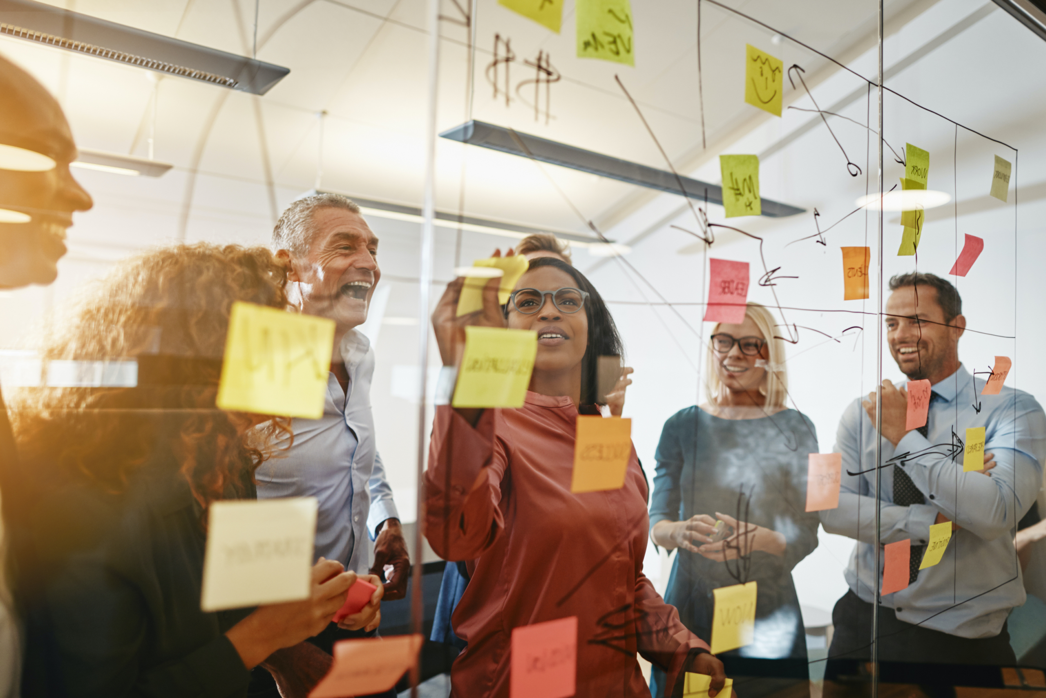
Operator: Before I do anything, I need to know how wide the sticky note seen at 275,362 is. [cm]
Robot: 7.5 centimetres
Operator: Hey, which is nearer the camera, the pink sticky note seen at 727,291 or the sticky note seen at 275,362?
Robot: the sticky note
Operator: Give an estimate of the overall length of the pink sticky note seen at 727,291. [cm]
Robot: 7.3 centimetres
